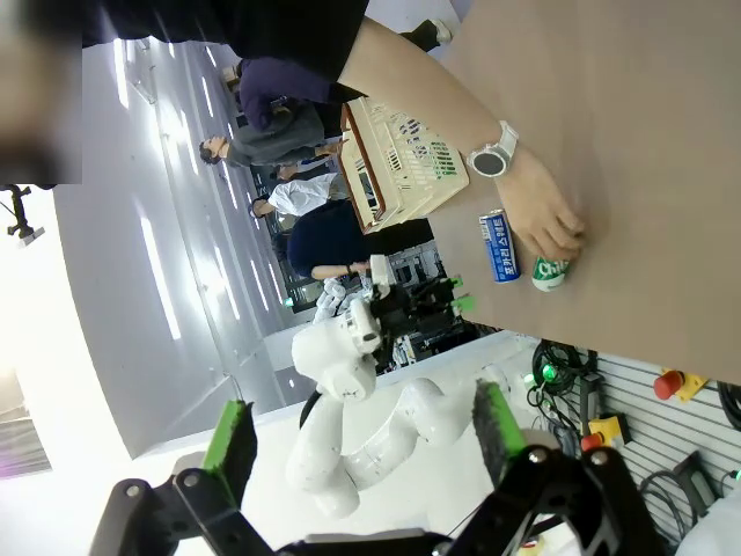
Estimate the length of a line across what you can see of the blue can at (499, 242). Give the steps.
Real span ≈ 13.5 cm
Edges: (491, 213), (510, 281)
Apparent span = √((510 − 491)² + (281 − 213)²) = 71 px
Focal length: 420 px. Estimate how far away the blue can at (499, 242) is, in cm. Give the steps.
Distance from the camera = focal length × real span ÷ apparent span = 420 × 13.5 ÷ 71 = 79.9 cm
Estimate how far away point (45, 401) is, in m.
1.801
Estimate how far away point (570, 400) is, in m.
0.920
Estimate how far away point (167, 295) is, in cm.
313.3
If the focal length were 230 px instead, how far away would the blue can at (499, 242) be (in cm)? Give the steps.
Distance from the camera = focal length × real span ÷ apparent span = 230 × 13.5 ÷ 71 = 43.7 cm
